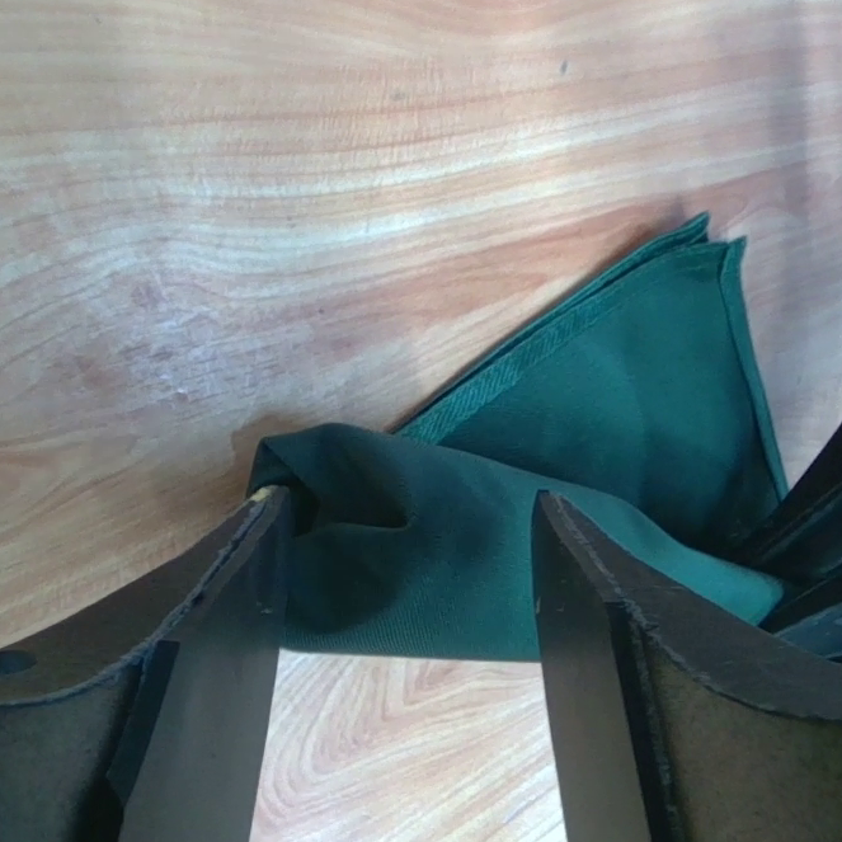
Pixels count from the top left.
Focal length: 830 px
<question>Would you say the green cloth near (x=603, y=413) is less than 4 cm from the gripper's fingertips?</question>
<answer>No</answer>
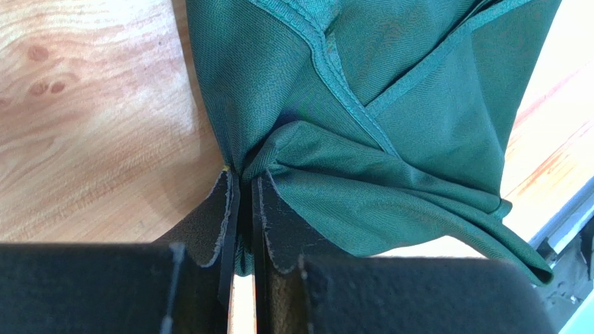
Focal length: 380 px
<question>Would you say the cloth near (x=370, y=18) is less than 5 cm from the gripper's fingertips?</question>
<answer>No</answer>
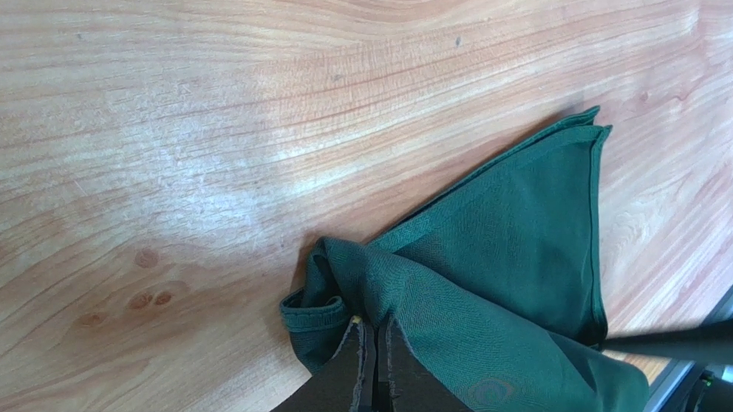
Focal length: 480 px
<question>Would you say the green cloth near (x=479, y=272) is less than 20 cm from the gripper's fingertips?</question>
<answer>Yes</answer>
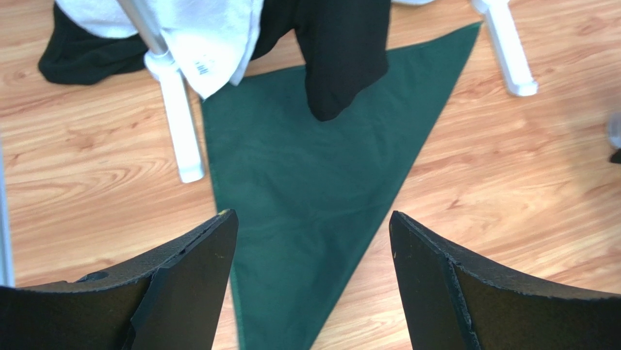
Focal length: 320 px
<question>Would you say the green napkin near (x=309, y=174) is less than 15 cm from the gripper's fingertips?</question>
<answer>No</answer>
